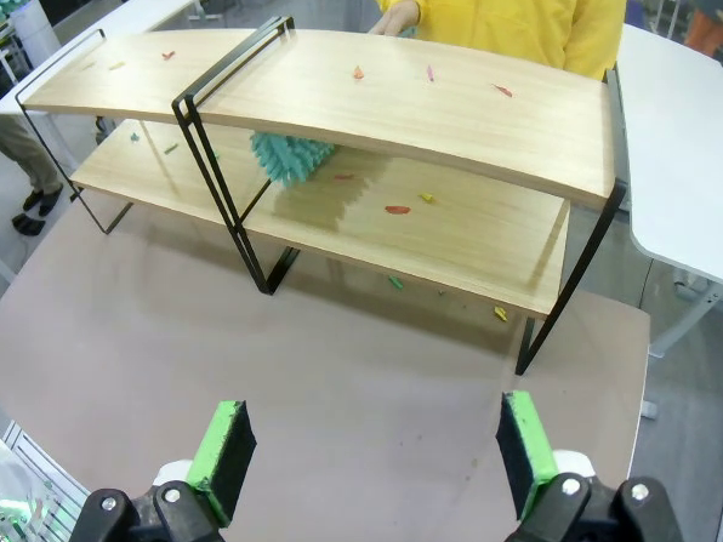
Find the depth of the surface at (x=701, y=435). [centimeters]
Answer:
118.7 cm.
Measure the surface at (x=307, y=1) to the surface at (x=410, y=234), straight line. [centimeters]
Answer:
406.7 cm.
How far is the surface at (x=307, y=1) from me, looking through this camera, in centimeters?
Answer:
364.6 cm.
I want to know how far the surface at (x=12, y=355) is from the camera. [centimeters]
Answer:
65.0 cm.
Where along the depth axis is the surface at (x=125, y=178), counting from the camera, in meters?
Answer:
0.644 m.
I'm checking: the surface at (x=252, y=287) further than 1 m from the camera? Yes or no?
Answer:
No.
